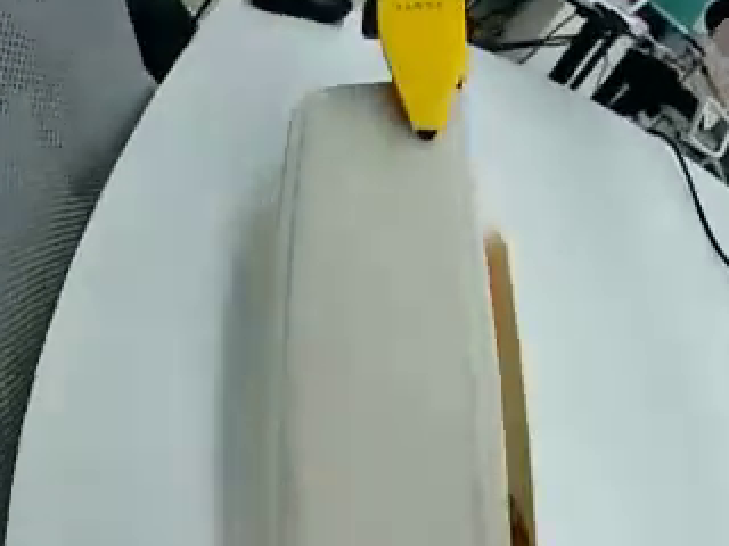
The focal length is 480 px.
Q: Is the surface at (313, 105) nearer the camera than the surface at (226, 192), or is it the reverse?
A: The surface at (313, 105).
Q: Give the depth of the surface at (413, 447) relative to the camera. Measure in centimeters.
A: 10.2 centimetres.
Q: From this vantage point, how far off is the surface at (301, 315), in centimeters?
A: 12.0 centimetres.
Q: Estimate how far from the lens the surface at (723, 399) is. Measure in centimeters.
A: 29.3 centimetres.
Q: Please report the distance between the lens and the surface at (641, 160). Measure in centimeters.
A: 50.0 centimetres.
